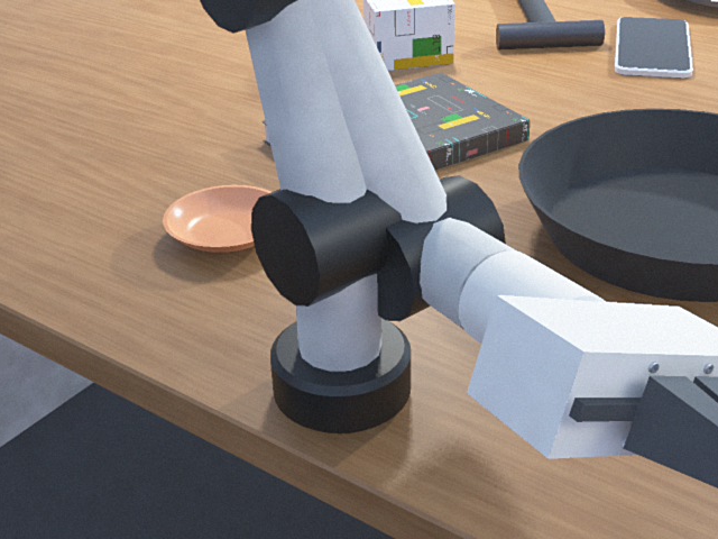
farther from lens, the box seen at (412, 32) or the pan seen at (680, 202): box
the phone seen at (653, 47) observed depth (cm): 107.4
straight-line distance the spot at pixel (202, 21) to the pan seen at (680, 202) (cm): 62.8
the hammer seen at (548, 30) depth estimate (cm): 108.7
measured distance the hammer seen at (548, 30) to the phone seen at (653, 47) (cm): 10.9
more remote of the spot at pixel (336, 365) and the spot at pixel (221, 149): spot at pixel (221, 149)
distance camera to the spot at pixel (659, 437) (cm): 41.4
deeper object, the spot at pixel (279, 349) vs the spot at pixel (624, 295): spot at pixel (624, 295)
